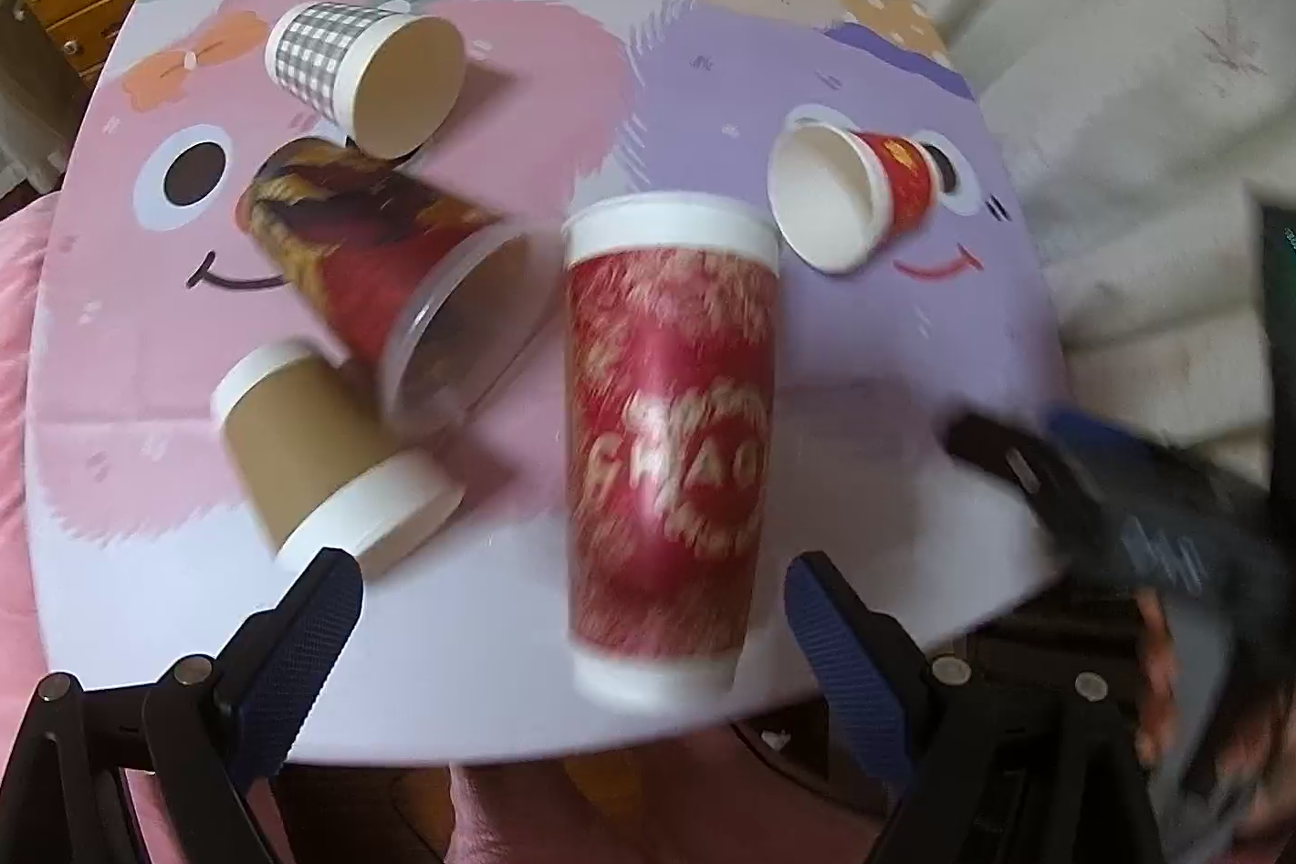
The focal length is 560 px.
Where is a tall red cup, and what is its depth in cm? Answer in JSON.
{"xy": [671, 441], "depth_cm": 17.8}
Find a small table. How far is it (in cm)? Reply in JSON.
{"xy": [162, 633], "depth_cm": 20.5}
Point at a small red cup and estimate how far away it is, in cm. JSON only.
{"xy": [853, 196], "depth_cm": 23.3}
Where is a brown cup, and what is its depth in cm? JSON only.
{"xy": [325, 451], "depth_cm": 17.5}
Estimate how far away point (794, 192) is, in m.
0.270
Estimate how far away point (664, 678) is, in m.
0.174
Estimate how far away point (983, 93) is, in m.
0.338
